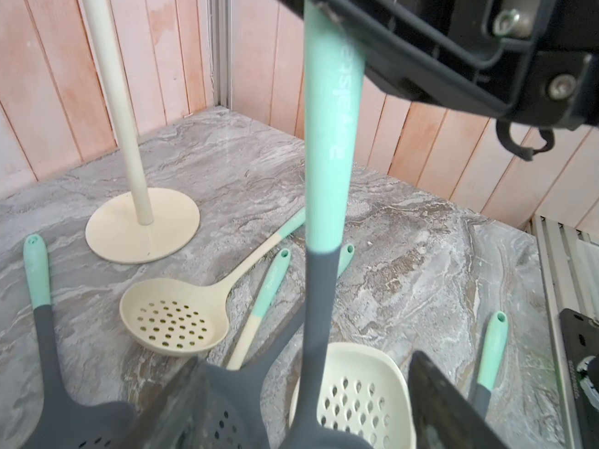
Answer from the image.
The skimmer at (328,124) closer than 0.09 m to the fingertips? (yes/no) Yes
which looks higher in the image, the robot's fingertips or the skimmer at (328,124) The skimmer at (328,124)
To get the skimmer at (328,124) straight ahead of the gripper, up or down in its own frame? Up
